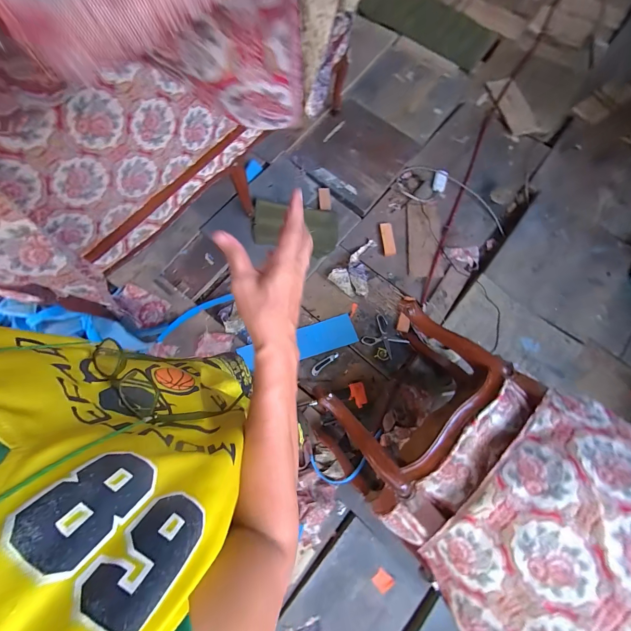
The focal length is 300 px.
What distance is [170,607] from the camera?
15.1 cm

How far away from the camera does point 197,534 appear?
186mm

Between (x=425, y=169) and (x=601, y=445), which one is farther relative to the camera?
(x=425, y=169)

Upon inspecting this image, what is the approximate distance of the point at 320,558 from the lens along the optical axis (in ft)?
3.83

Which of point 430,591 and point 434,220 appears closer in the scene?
point 430,591

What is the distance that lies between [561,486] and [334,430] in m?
0.80

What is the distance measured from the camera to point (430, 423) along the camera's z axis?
4.109 ft

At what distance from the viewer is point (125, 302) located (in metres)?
1.38

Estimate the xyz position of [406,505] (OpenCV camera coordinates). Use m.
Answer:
(0.216, 0.455, 0.709)

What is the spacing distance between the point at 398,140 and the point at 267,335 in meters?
1.75

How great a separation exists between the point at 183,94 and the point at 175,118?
0.234ft

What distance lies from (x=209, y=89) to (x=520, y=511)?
94.1 centimetres

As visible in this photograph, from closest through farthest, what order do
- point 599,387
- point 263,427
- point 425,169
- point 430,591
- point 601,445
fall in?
point 263,427, point 601,445, point 430,591, point 599,387, point 425,169

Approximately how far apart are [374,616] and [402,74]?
2.70 m

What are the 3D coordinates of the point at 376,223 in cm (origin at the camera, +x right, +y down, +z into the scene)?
(32.4, -49.3, 157.5)

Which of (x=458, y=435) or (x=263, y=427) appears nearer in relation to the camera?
(x=263, y=427)

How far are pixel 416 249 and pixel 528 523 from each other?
1195 mm

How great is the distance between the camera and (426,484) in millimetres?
694

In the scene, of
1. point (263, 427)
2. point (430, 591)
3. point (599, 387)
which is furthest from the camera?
point (599, 387)

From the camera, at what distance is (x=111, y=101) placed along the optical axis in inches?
25.80

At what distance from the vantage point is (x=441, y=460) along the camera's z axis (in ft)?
2.26

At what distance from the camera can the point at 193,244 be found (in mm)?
1503

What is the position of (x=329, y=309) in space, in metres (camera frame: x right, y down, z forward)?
(0.066, -0.031, 1.422)
